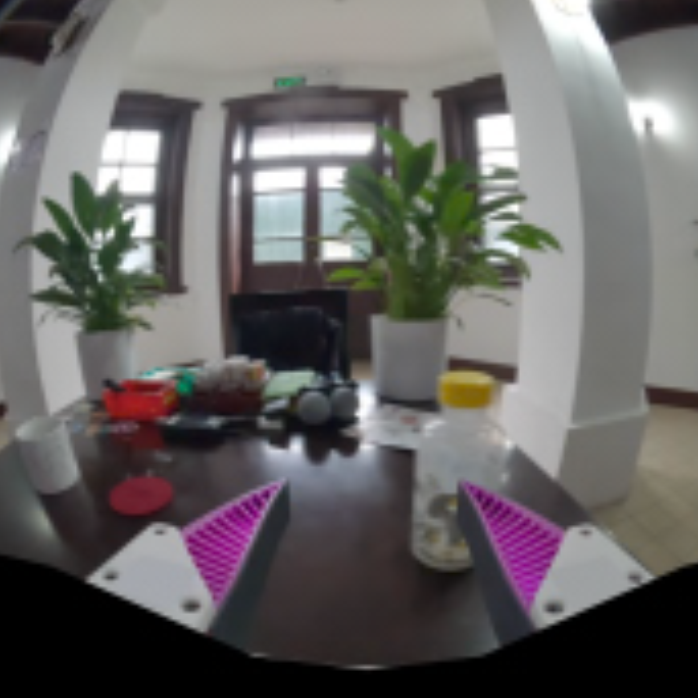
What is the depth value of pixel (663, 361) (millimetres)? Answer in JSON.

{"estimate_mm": 2036}

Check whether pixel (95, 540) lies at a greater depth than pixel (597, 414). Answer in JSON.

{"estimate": false}

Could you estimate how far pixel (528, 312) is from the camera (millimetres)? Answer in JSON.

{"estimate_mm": 1374}

